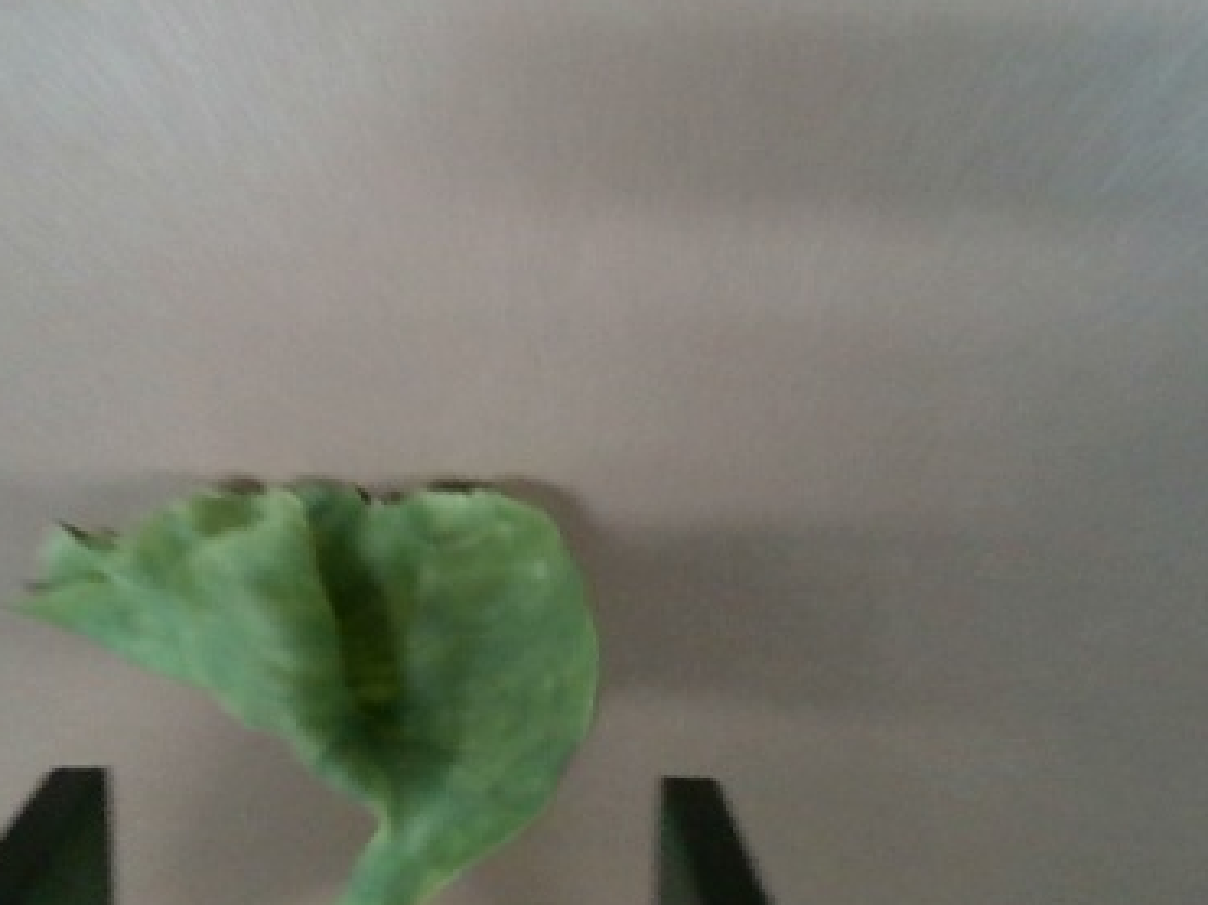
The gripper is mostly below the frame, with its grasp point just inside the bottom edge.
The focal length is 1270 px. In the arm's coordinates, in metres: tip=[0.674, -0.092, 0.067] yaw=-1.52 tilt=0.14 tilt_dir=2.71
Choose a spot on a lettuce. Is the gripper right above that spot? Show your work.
Lettuce: pixel (356, 668)
Going straight down, the gripper lands at: (416, 717)
Gap right in the picture ≈ -0.010 m
Gap up in the picture ≈ 0.008 m
Picture right, in the arm's axes = (cos(yaw), sin(yaw)) = (cos(-1.52), sin(-1.52)) = (0.051, -0.999)
Picture up, in the arm's axes = (-sin(yaw), cos(yaw)) = (0.999, 0.051)
Move = gap right × picture right + gap up × picture up = -0.010 × (0.051, -0.999) + 0.008 × (0.999, 0.051) = (0.007, 0.010) m
Target = tip + move = (0.674, -0.092) + (0.007, 0.010) = (0.681, -0.082) m
Length of the move = √(0.007² + 0.010²) = 0.012 m
Lined up (within 0.02 m)? 0.012 < 0.02, so yes
